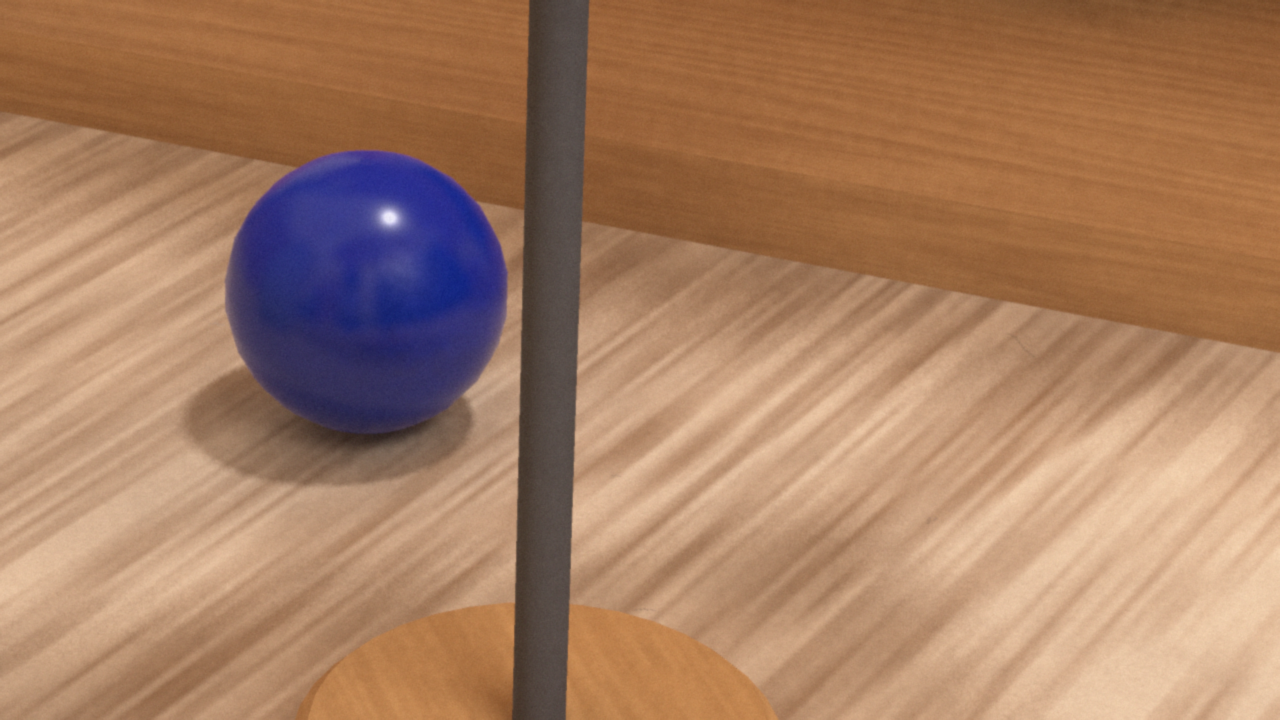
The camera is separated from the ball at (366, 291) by forty-five centimetres.
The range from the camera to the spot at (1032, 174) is fifty-two centimetres.
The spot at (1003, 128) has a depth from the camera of fifty-four centimetres.
